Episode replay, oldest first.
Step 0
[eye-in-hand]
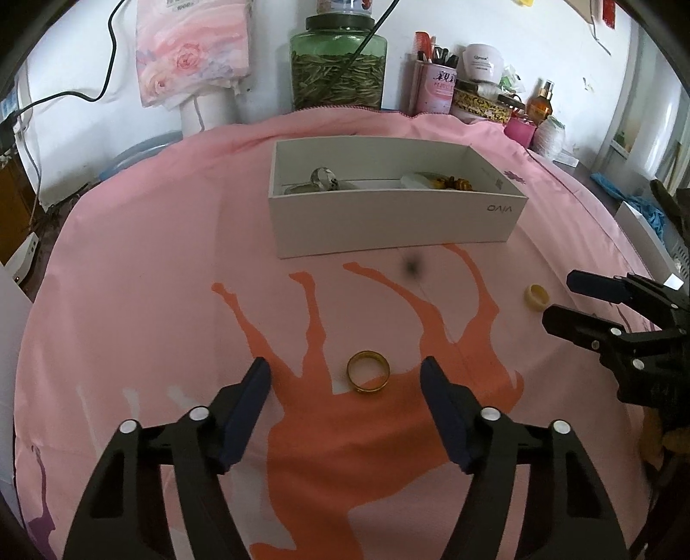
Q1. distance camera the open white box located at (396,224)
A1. 16 cm

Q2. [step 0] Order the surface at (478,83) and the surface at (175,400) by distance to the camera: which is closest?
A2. the surface at (175,400)

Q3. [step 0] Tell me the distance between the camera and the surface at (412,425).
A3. 11 cm

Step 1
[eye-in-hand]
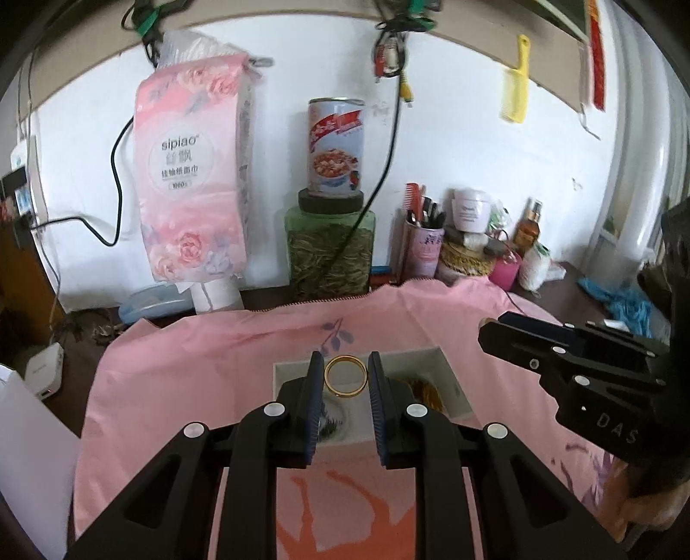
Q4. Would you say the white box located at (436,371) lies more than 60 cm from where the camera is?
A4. no

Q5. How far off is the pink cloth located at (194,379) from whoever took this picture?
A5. 27 cm

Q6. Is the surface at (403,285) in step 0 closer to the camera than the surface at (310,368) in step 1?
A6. no

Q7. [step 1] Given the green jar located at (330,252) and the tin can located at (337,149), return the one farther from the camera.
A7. the green jar

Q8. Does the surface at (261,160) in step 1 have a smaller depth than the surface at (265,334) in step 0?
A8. no

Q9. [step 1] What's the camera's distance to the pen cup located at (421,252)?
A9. 40 cm

